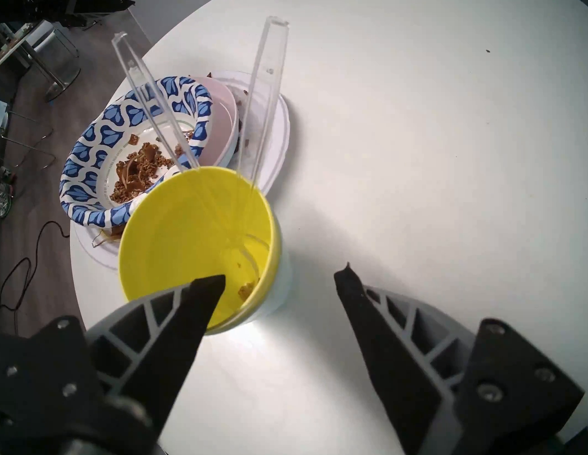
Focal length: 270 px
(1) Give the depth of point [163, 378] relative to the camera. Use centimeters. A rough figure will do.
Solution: 7 centimeters.
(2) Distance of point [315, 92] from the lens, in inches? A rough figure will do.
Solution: 11 inches.
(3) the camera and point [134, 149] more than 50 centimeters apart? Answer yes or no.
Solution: No.
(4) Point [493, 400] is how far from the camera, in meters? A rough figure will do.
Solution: 0.05 meters.
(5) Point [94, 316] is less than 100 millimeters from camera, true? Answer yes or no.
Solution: No.
